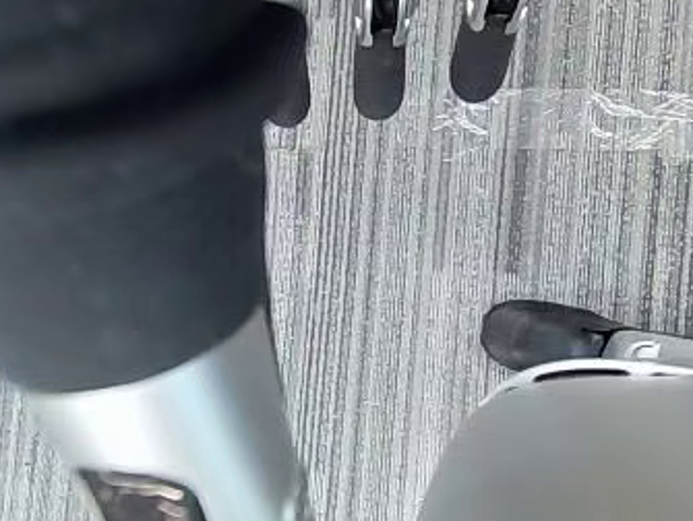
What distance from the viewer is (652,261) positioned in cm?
53.5

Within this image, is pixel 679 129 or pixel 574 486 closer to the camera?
pixel 574 486

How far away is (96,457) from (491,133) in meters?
0.547

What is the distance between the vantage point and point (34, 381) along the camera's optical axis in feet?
0.158

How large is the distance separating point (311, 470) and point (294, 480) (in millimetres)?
572

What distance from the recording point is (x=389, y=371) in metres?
0.590

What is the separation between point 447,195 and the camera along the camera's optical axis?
1.873ft

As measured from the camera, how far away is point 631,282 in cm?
53.8

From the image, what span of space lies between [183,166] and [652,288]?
0.557 meters

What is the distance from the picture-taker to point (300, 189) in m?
0.610

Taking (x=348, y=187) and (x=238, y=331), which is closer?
(x=238, y=331)

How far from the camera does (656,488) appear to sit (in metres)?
0.149

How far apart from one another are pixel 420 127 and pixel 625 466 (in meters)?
0.453

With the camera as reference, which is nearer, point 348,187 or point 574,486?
point 574,486

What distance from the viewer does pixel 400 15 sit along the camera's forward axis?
0.518 ft

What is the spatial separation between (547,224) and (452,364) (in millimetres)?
150

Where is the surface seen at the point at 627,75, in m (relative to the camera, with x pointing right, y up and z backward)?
(0.233, 0.155, -0.538)

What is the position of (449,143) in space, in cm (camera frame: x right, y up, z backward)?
(9.1, 10.6, -57.1)

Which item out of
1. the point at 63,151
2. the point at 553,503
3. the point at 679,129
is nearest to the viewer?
the point at 63,151

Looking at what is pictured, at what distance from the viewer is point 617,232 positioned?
0.540 m

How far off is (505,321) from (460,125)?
17.9cm

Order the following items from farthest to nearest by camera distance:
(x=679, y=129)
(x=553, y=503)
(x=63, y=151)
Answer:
(x=679, y=129) > (x=553, y=503) > (x=63, y=151)

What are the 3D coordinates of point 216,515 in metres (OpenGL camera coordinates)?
(-0.013, -0.025, -0.060)
